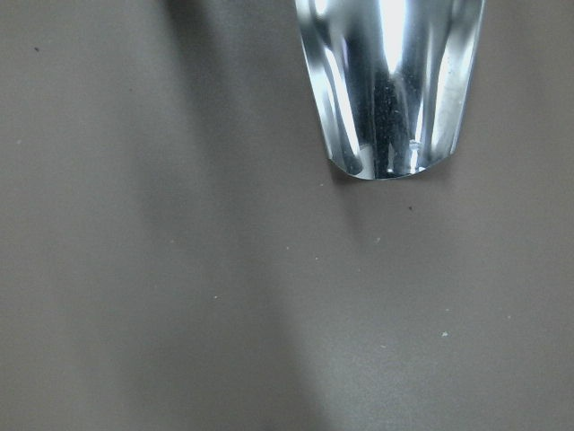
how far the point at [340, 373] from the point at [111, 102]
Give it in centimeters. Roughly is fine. about 22 cm
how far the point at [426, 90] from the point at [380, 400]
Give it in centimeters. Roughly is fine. about 19 cm
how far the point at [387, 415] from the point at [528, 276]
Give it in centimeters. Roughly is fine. about 12 cm
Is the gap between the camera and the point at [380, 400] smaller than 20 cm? nope
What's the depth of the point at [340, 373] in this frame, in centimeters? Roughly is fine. about 26 cm
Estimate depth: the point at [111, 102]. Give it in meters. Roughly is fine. about 0.26 m
